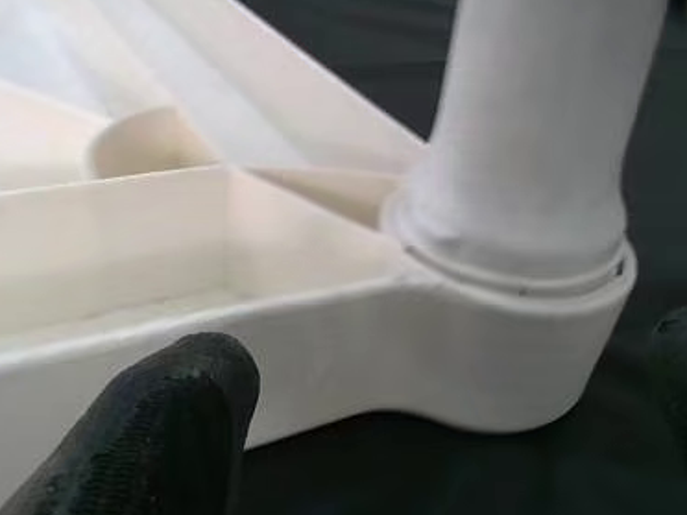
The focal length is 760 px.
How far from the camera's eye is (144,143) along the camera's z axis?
189 mm

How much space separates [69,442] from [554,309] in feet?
0.315

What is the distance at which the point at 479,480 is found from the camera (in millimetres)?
152

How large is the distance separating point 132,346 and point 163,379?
0.040 meters

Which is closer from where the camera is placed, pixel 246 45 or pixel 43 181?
pixel 43 181

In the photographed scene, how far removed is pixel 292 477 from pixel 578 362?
0.208 ft

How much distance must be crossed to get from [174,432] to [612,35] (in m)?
0.093

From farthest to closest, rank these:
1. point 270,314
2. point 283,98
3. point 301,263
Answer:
point 283,98, point 301,263, point 270,314

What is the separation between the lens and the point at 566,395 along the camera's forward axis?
16.1cm

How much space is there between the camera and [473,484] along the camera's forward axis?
0.152m

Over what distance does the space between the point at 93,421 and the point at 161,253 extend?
0.326 ft

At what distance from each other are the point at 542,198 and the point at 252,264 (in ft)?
0.235

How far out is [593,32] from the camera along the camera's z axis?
0.396ft

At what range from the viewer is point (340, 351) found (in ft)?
0.474

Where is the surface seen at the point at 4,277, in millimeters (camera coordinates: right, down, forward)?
(-68, 4, 157)

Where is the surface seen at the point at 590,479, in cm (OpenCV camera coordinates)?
(5.3, 4.7, 15.5)

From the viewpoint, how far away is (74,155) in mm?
192

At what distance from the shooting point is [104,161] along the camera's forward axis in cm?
17.7

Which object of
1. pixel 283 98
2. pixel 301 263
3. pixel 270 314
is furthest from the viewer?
pixel 283 98

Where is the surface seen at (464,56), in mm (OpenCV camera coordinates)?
(22, -36, 135)

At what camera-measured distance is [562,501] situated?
5.90 inches

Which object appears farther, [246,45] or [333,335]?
[246,45]

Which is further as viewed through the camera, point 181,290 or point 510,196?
point 181,290
